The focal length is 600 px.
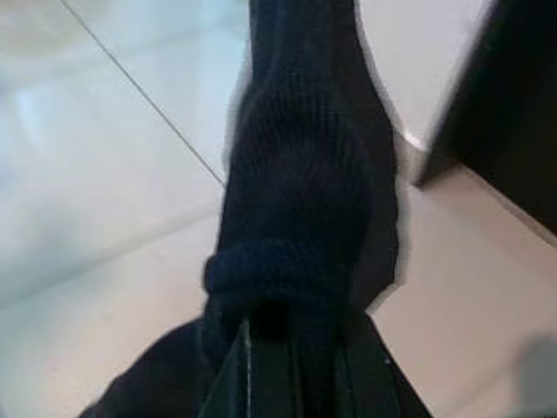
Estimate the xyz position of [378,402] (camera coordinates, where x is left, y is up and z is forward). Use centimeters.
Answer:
(-1.3, -2.5, 7.6)

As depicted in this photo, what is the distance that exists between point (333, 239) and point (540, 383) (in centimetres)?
95.1

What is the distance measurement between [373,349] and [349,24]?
8.0 centimetres

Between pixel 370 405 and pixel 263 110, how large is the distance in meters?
0.056

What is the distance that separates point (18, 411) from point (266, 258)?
0.841 meters

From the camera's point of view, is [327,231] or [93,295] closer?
[327,231]

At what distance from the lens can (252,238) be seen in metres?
0.099

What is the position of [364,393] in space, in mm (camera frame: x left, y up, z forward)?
(-11, -24, 77)

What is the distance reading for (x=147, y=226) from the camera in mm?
1021

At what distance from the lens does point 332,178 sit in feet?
0.335

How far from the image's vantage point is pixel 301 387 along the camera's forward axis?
0.249 ft

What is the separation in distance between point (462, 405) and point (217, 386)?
89.4cm

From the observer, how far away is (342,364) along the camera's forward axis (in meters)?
0.081

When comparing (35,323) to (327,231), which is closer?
(327,231)

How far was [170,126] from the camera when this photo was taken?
1.193 metres

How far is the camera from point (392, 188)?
14.4cm

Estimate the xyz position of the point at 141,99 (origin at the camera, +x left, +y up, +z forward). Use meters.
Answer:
(0.290, 0.231, 1.238)

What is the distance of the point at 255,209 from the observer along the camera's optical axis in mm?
102

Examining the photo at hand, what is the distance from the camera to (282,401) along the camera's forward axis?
0.073 metres

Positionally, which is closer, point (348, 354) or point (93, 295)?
point (348, 354)
